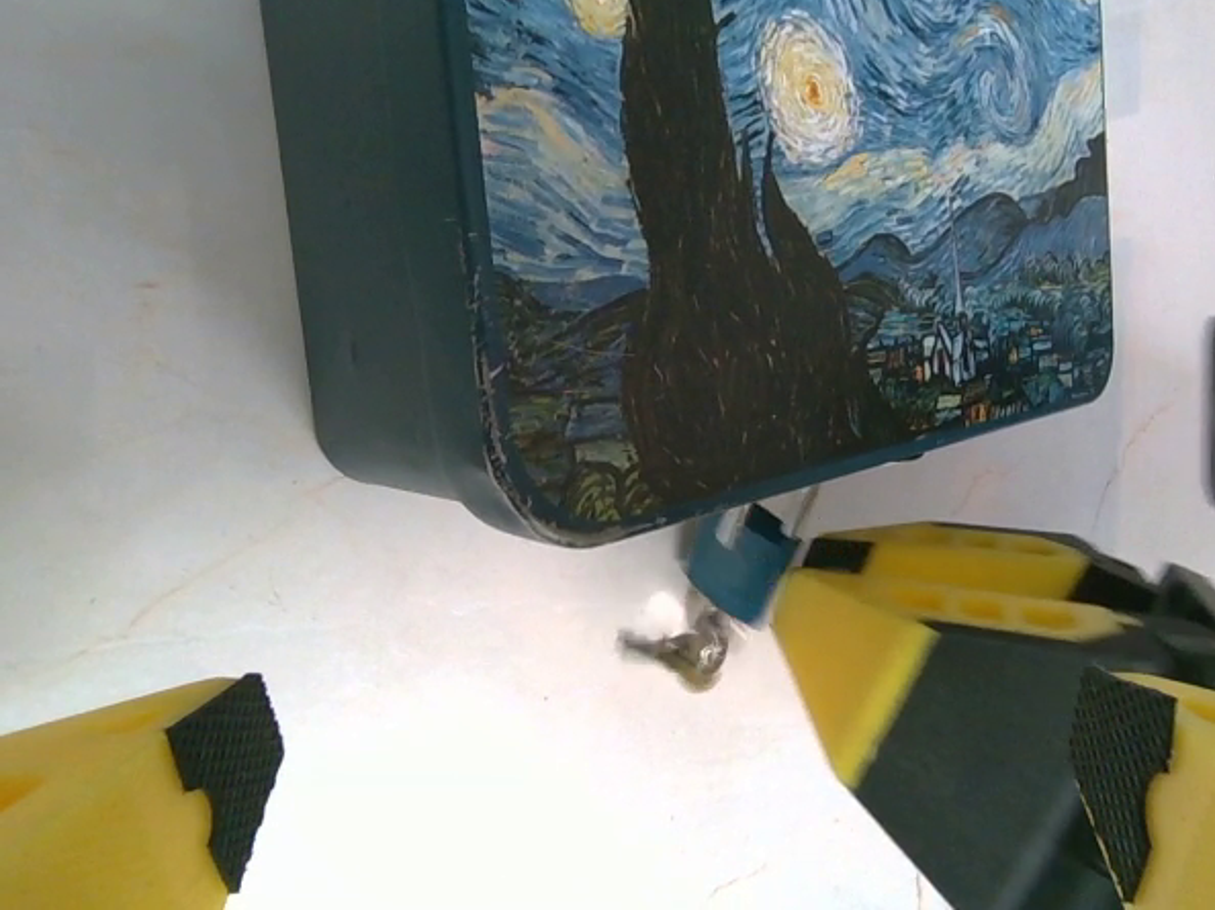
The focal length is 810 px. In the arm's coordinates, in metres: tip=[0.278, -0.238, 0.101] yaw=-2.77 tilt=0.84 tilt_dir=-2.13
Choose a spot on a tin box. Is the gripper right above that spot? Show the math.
Tin box: pixel (778, 195)
Going straight down, the gripper lands at: (379, 604)
Gap right in the image ≈ 0.027 m
Gap up in the image ≈ 0.067 m
Image right, in the arm's axes = (cos(yaw), sin(yaw)) = (cos(-2.77), sin(-2.77)) = (-0.932, -0.363)
Image up, in the arm's axes = (-sin(yaw), cos(yaw)) = (0.363, -0.932)
Move = gap right × image right + gap up × image up = 0.027 × (-0.932, -0.363) + 0.067 × (0.363, -0.932) = (-0.001, -0.072) m
New position = tip + move = (0.278, -0.238) + (-0.001, -0.072) = (0.277, -0.310) m
Distance to move = √((-0.001)² + (-0.072)²) = 0.072 m
Lined up (within 0.02 m)? 0.072 ≥ 0.02, so no
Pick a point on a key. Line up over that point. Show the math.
Key: pixel (686, 649)
Going straight down, the gripper lands at: (379, 604)
Gap right in the image ≈ 0.080 m
Gap up in the image ≈ -0.024 m
Image right, in the arm's axes = (cos(yaw), sin(yaw)) = (cos(-2.77), sin(-2.77)) = (-0.932, -0.363)
Image up, in the arm's axes = (-sin(yaw), cos(yaw)) = (0.363, -0.932)
Move = gap right × image right + gap up × image up = 0.080 × (-0.932, -0.363) + (-0.024) × (0.363, -0.932) = (-0.083, -0.007) m
New position = tip + move = (0.278, -0.238) + (-0.083, -0.007) = (0.195, -0.245) m
Distance to move = √((-0.083)² + (-0.007)²) = 0.083 m
Lined up before the move (within 0.02 m)? 0.083 ≥ 0.02, so no
